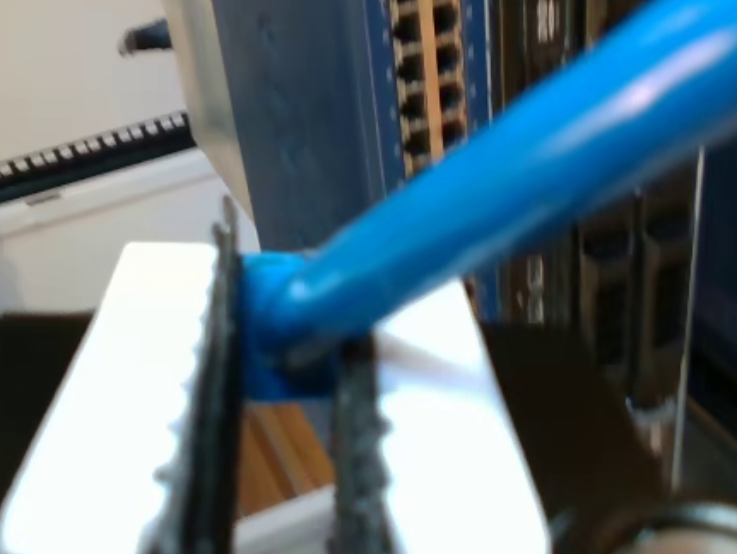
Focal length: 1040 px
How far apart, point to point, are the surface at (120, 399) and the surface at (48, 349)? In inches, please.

0.4 in.

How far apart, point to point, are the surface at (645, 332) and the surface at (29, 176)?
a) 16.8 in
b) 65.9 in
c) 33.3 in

c

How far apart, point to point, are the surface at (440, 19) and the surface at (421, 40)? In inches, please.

0.4 in.

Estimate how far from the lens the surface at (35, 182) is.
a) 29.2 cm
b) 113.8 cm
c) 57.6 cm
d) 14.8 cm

b

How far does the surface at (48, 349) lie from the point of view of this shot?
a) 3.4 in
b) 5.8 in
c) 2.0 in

a

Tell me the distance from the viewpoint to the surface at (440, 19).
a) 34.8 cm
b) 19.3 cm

a

